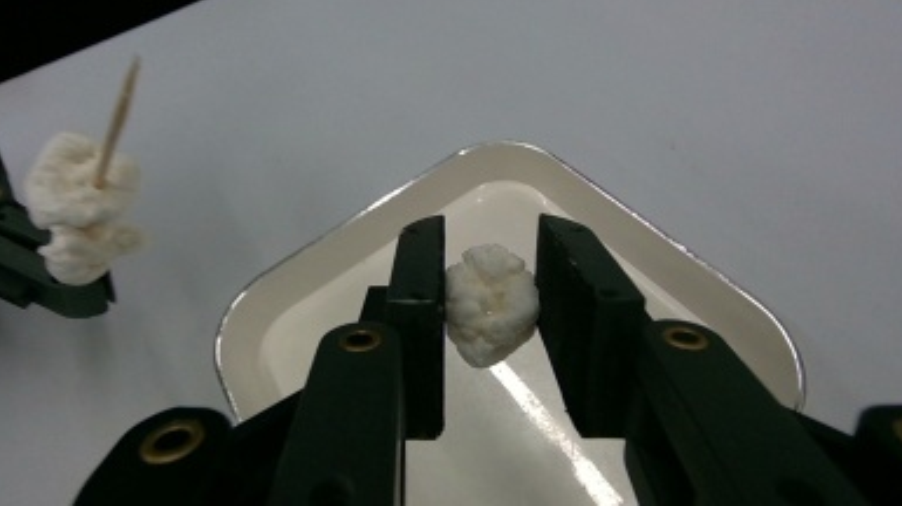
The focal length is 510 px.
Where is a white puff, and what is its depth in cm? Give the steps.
Location: (490, 303)
Endpoints: (492, 244), (492, 364)
Apparent size = 364 - 244 = 120 px
True size ≈ 2.1 cm
Depth = focal length * true size / apparent size = 510 * 2.1 / 120 = 8.9 cm
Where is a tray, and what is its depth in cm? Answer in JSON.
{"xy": [305, 284], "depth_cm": 20.5}
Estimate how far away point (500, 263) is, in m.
0.09
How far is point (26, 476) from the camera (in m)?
0.18
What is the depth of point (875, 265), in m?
0.17
